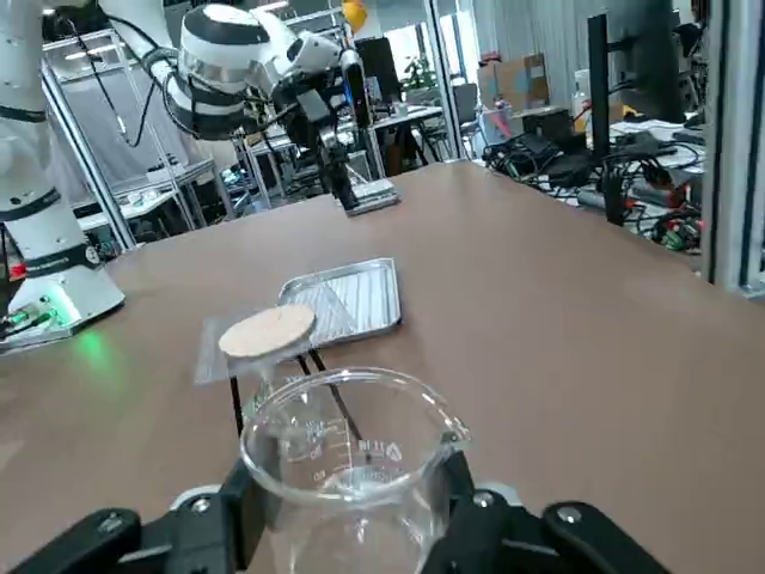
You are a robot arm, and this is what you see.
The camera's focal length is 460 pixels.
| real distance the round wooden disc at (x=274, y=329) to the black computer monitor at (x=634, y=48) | 111.7 cm |
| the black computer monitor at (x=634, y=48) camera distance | 105.5 cm |
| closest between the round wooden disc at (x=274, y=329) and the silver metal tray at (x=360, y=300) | the round wooden disc |
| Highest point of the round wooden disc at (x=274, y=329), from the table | 13.9 cm |
